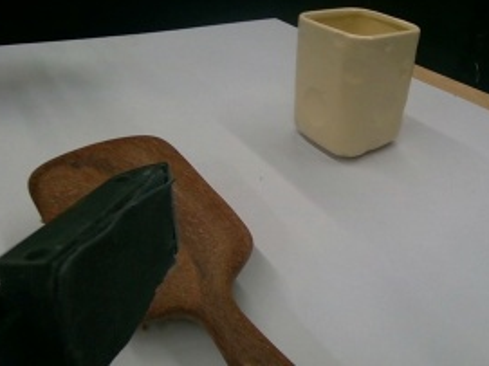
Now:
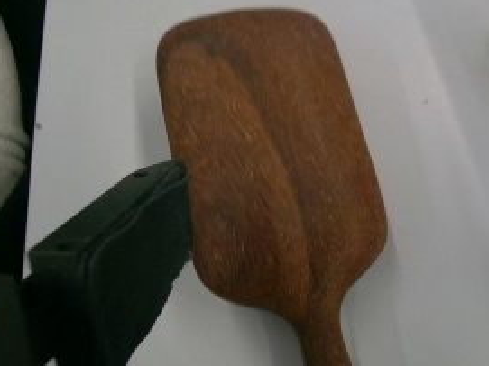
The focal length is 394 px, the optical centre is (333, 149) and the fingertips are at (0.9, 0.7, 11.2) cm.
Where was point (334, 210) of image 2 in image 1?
[202, 225]
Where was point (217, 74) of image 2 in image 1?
[84, 176]
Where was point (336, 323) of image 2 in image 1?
[230, 297]
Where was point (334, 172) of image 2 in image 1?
[194, 205]
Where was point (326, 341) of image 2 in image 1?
[225, 311]
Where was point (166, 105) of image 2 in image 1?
[43, 209]
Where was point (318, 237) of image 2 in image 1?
[194, 243]
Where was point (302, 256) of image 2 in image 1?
[185, 258]
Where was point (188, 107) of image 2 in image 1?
[63, 202]
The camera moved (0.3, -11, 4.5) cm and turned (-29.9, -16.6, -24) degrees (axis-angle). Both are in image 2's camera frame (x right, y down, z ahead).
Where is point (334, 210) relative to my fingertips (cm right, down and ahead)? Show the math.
Same point in image 1: (202, 225)
Lens distortion: small
Corrected for the turn = (202, 225) rotated by (29.9, 16.6, 24) degrees = (340, -18)
Shift in y = -18 - 210 = -228 px
Pixels from centre = -18 - 149 = -167 px
Depth = (focal length × move down - pixels from centre × move ahead) / shift = (394 × (-11) - (-167) × 4.5) / (-228) = (-4334 - (-751.5)) / (-228) = -3582.5 / (-228) = 15.7 cm
Right of the camera = (x - centre x) × depth / focal length = (334 - 333) × 15.7 / 394 = 0.0 cm
Down from the camera = (y - centre y) × depth / focal length = (210 - 149) × 15.7 / 394 = 2.4 cm
Offset = (right, down, depth) - fingertips = (0.0, 2.4, 15.7) - (0.9, 0.7, 11.2) = (-0.9, 1.7, 4.5) cm
Would closing now pinch that exact spot? no
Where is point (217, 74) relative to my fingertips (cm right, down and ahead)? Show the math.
Same point in image 1: (84, 176)
Lens distortion: small
Corrected for the turn = (84, 176) rotated by (29.9, 16.6, 24) degrees = (249, -117)
Shift in y = -117 - 74 = -191 px
Pixels from centre = -117 - 149 = -266 px
Depth = (focal length × move down - pixels from centre × move ahead) / shift = (394 × (-11) - (-266) × 4.5) / (-191) = (-4334 - (-1197)) / (-191) = -3137 / (-191) = 16.4 cm
Right of the camera = (x - centre x) × depth / focal length = (217 - 333) × 16.4 / 394 = -4.8 cm
Down from the camera = (y - centre y) × depth / focal length = (74 - 149) × 16.4 / 394 = -3.1 cm
Offset = (right, down, depth) - fingertips = (-4.8, -3.1, 16.4) - (0.9, 0.7, 11.2) = (-5.7, -3.8, 5.2) cm
Would closing now pinch that exact spot? no
